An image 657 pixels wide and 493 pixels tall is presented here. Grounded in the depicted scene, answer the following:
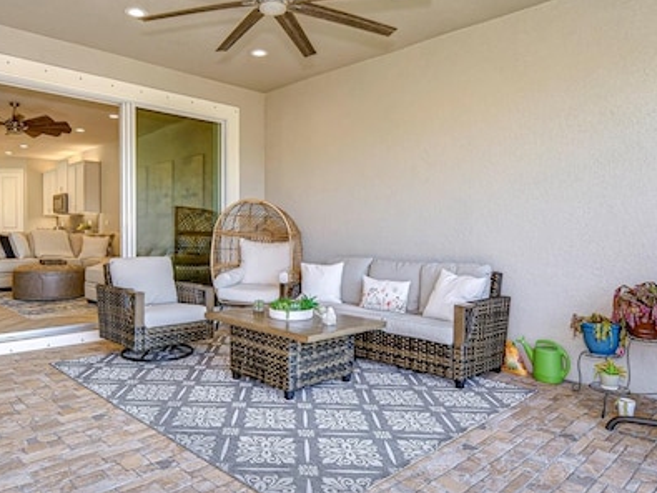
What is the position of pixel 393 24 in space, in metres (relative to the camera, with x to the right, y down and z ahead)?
(0.55, -1.94, 4.41)

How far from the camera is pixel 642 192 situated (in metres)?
3.70

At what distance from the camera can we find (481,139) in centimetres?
452

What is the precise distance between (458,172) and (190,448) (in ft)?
10.9

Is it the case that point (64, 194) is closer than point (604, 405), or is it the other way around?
point (604, 405)

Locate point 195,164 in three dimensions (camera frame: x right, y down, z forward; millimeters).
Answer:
(-1636, -1004, 5967)

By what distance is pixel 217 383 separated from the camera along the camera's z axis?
3623mm

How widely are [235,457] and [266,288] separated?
2851 millimetres

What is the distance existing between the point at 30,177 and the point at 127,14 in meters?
8.73

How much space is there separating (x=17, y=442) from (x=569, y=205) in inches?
159

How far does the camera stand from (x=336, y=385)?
12.1 feet

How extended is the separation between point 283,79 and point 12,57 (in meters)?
2.87

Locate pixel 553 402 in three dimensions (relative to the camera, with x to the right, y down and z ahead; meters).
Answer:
(1.48, 1.04, 3.53)

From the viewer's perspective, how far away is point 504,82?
435 cm

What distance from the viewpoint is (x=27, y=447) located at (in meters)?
2.49

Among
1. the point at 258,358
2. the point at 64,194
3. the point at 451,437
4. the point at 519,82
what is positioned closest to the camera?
the point at 451,437

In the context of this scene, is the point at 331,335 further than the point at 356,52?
No

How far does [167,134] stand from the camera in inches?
223

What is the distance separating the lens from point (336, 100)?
224 inches

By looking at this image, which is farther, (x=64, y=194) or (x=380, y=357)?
(x=64, y=194)

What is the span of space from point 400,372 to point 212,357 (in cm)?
161

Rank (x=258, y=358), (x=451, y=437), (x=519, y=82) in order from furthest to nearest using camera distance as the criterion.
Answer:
(x=519, y=82) > (x=258, y=358) > (x=451, y=437)

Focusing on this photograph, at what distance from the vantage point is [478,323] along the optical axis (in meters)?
3.81
